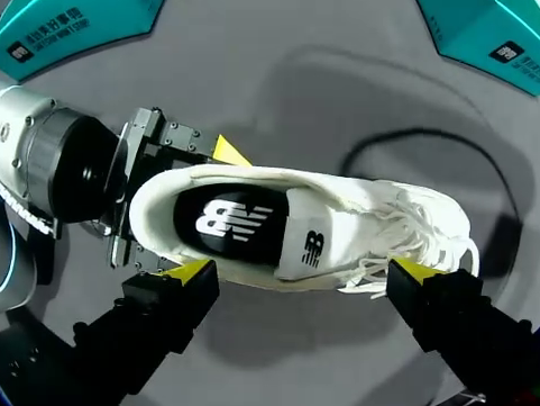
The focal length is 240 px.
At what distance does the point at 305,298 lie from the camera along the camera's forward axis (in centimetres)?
22.8

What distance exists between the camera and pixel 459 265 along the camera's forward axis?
0.757 ft

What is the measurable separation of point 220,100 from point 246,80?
0.115ft

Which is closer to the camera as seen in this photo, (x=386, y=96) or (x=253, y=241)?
(x=253, y=241)

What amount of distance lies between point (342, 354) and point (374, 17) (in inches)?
17.26

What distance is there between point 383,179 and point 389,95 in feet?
0.335

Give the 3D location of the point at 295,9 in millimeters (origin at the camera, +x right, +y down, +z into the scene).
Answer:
(24, -244, 228)

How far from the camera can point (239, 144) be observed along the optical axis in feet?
0.747

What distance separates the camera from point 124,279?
22.5cm

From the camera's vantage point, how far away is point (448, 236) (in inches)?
6.72

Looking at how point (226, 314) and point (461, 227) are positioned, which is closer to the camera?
point (461, 227)

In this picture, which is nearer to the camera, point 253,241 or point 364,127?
point 253,241

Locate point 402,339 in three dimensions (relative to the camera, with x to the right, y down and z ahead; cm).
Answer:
(15.7, 17.8, 23.0)

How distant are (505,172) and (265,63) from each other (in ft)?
1.289

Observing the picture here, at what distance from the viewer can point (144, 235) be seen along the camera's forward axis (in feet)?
0.351

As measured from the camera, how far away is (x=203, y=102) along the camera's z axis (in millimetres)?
227

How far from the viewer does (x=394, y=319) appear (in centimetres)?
23.0

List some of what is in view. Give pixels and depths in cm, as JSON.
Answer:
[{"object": "insole", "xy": [231, 219], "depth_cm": 18.8}]
